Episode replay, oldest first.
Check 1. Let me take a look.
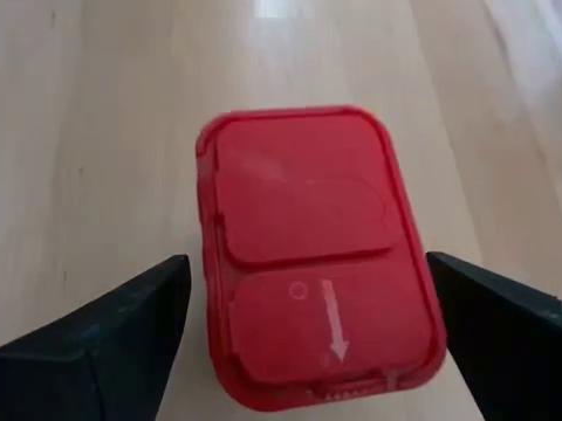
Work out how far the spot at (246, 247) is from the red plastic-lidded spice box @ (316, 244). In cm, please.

About 1.4 centimeters

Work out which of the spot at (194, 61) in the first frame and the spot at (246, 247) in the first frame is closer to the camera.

The spot at (246, 247) in the first frame

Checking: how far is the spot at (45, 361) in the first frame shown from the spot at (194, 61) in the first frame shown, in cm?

About 17.5 centimeters

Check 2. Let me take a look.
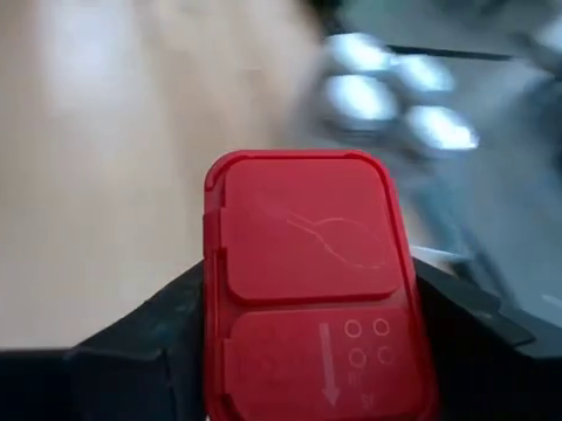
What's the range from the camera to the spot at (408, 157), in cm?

About 31.6 centimeters

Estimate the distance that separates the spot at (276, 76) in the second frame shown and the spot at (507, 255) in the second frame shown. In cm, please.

About 174.0 centimeters

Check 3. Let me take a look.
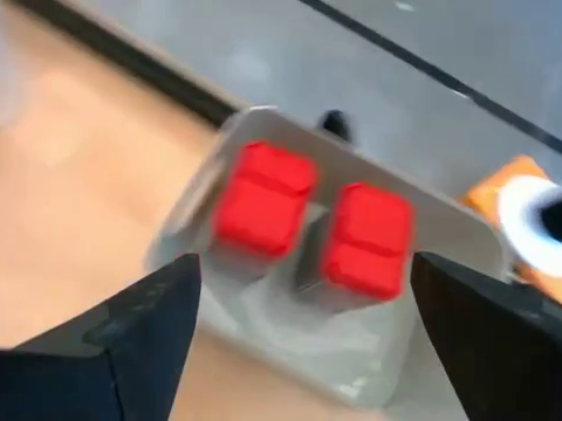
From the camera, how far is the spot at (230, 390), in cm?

About 25.4 centimeters

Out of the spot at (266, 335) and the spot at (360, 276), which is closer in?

The spot at (360, 276)

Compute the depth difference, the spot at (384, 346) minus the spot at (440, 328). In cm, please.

About 19.4 centimeters

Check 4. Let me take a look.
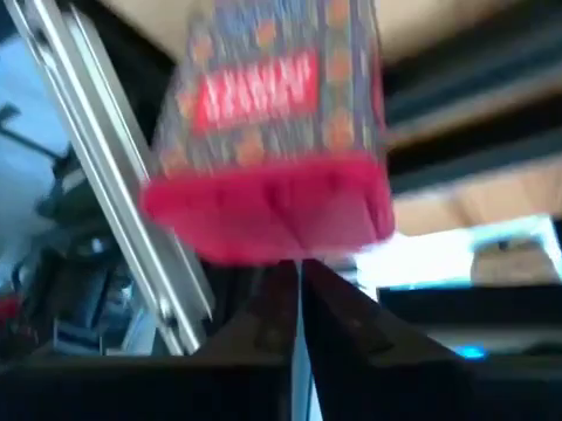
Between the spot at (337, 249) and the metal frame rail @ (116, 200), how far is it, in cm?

About 8.5 centimeters

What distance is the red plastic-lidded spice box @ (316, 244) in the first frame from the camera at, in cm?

About 7.6 centimeters

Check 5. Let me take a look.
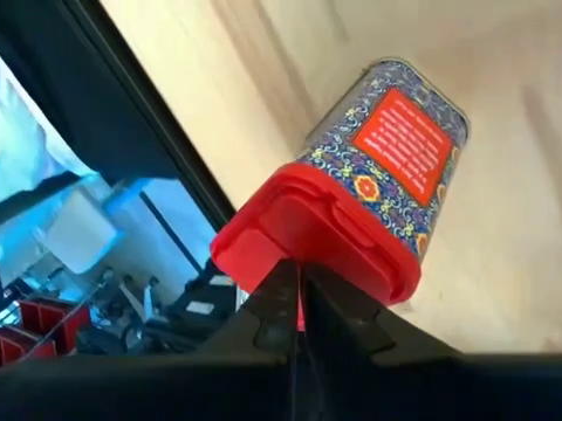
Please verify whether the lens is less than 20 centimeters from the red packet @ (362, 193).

Yes

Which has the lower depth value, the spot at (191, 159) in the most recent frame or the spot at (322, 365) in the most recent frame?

The spot at (322, 365) in the most recent frame

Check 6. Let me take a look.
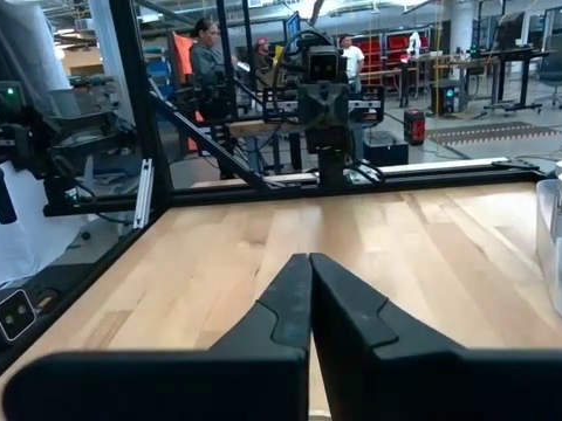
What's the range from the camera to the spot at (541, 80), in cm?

About 470.2 centimeters

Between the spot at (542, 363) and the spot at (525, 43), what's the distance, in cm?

About 576.8 centimeters

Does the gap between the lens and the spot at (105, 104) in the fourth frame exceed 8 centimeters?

Yes

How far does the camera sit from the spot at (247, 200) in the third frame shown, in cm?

About 22.0 centimeters

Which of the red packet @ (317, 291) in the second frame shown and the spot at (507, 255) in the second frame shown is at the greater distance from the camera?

The spot at (507, 255) in the second frame shown

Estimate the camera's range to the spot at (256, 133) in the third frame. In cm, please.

About 25.7 centimeters

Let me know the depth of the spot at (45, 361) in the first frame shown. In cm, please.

About 4.8 centimeters

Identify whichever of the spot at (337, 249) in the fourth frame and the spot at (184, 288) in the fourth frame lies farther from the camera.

The spot at (184, 288) in the fourth frame

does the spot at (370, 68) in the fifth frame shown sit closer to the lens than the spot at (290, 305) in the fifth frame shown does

No

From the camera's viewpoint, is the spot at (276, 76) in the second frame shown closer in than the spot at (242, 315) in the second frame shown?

No

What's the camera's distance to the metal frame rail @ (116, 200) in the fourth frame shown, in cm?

About 14.1 centimeters

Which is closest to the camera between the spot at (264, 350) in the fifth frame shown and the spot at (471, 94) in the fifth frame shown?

The spot at (264, 350) in the fifth frame shown

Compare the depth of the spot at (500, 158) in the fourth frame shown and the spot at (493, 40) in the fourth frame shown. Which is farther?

The spot at (500, 158) in the fourth frame shown

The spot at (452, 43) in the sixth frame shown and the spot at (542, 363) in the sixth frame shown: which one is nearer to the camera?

The spot at (542, 363) in the sixth frame shown

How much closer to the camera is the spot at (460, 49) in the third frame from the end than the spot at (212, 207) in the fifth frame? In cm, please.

7.8 centimeters

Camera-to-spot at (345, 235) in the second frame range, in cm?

About 8.3 centimeters

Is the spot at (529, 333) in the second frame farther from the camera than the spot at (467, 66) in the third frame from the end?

No

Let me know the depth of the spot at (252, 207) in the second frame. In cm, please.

About 8.2 centimeters

